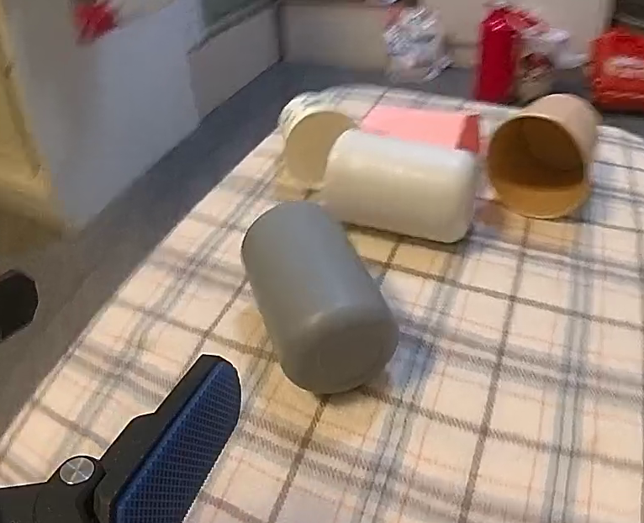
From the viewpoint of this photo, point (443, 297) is 13.5 in away.
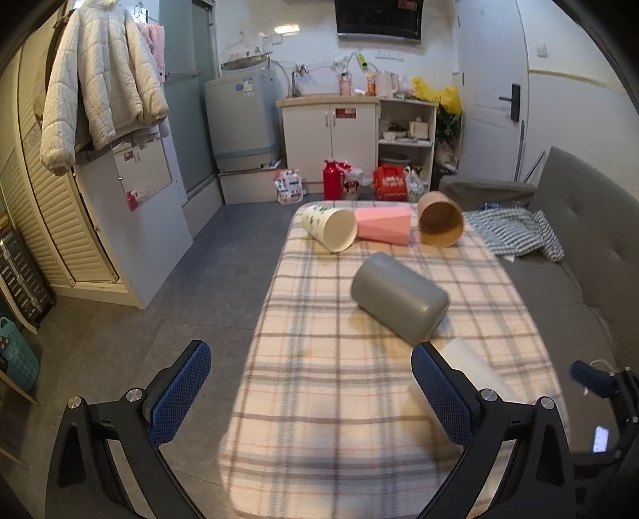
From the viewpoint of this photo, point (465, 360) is 6.4 in away.
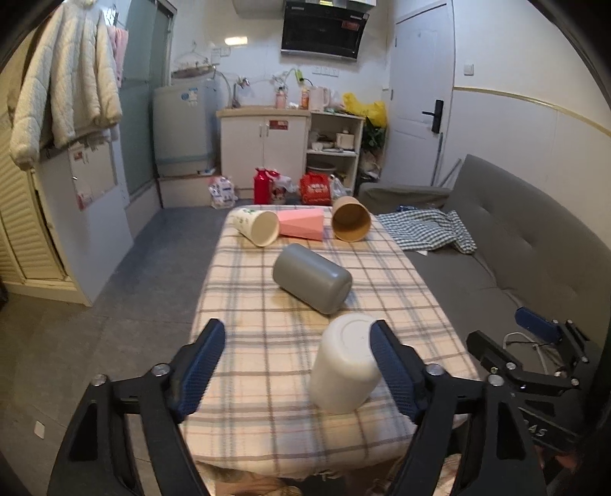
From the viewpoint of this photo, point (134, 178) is 52.8 in away.
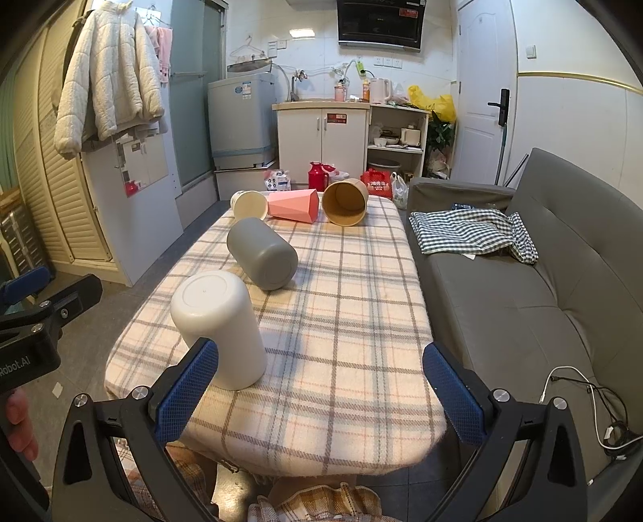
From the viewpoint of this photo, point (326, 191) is 18.1 in away.
